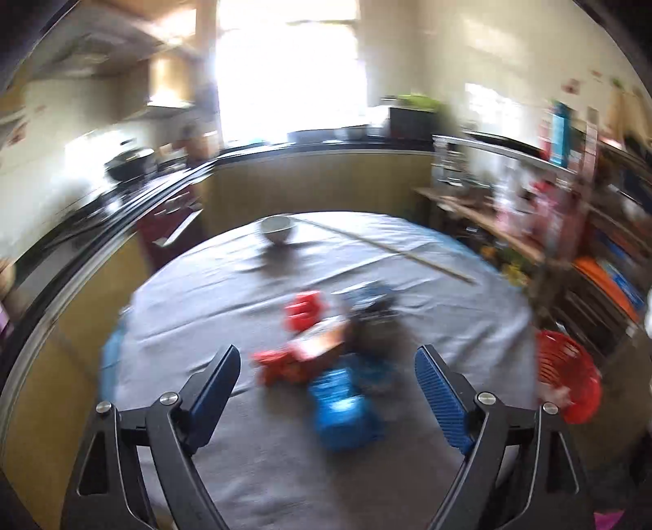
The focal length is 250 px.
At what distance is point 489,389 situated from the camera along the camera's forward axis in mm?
278

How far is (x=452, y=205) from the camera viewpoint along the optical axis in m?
0.983

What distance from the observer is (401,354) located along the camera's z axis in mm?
352

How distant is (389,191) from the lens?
161.7cm

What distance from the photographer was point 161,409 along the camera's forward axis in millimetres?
61

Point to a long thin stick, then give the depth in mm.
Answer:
(387,249), 613 mm

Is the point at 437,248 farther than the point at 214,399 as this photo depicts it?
Yes

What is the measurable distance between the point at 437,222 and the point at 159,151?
1891 millimetres

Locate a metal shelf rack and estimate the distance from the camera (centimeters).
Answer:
(504, 151), 59.4 centimeters

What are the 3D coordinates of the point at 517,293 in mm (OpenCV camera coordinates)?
(401, 27, 411)

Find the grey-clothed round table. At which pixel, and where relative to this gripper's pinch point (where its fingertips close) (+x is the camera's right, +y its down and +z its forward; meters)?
[253,469], offset (-0.083, 0.181, 0.088)

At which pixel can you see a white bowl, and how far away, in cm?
[278, 229], 67.0 cm

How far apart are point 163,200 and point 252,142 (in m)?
1.344

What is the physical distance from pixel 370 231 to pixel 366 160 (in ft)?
3.382

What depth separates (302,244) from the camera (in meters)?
0.650

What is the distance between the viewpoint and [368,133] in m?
1.716

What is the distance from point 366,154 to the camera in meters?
1.474

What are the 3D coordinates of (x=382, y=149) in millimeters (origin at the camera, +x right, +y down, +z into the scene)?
(375, -862, 1463)

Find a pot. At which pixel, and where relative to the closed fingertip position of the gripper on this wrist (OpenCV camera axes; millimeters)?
[131,163], offset (-899, -575, 671)

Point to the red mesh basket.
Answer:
(567, 379)

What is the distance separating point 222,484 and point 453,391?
28.1cm

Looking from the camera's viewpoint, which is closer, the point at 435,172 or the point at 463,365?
the point at 463,365

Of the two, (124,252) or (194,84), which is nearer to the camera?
(124,252)
